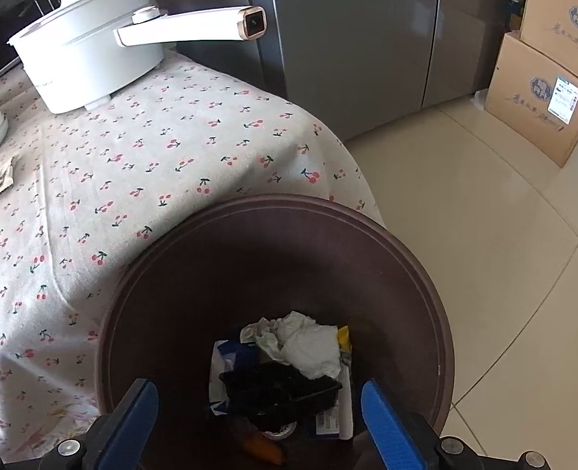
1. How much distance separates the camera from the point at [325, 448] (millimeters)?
325 mm.
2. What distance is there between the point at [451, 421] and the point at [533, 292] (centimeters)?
32 cm.
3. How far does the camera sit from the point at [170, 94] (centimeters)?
36 cm.
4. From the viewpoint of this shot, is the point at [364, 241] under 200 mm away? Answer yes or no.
No.
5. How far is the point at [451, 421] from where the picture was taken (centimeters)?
38 cm.
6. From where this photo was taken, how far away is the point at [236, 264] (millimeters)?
314 mm.
